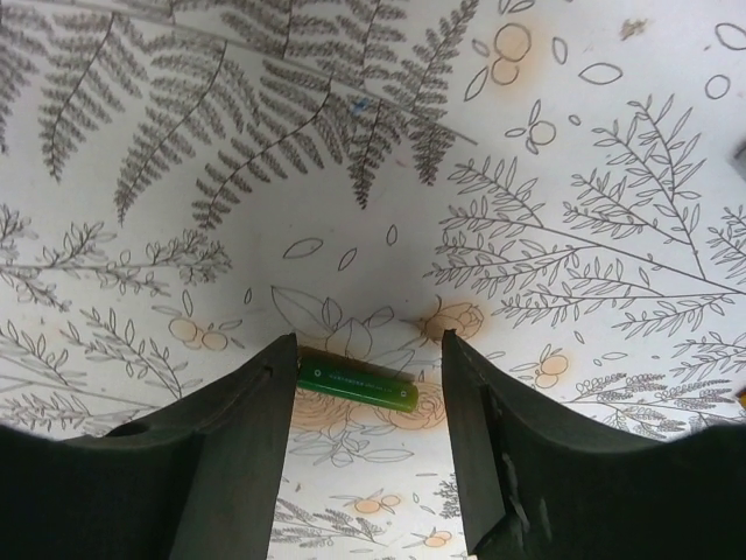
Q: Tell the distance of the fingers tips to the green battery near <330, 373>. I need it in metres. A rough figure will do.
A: 0.02 m
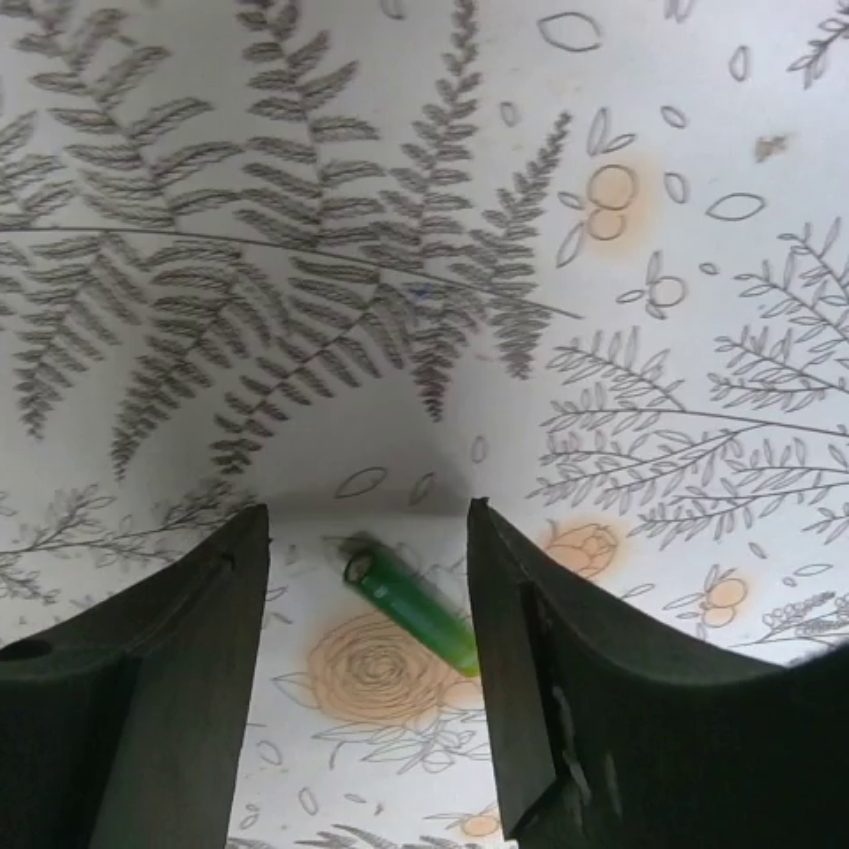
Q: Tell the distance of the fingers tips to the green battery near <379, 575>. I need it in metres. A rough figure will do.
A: 0.02 m
